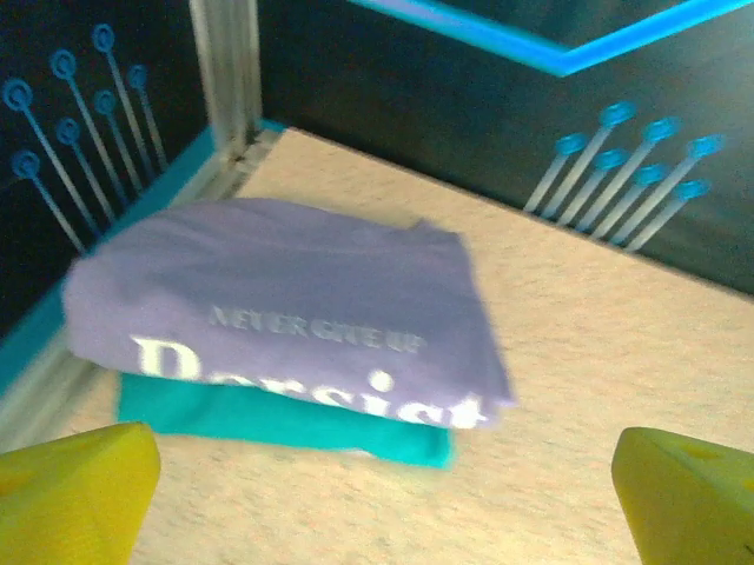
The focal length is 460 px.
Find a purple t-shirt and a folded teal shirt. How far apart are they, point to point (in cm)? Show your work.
Purple t-shirt: at (284, 300), depth ~ 26.5 cm
Folded teal shirt: at (296, 427), depth ~ 27.6 cm
Offset across the image ~ 7.7 cm
Depth offset = 27.6 - 26.5 = 1.1 cm
Straight-line distance = sqrt(offset across the image**2 + depth offset**2) = sqrt(7.7**2 + 1.1**2) = 7.8 cm
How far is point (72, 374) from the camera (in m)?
0.305
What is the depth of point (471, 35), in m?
0.357
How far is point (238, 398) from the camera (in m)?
0.275
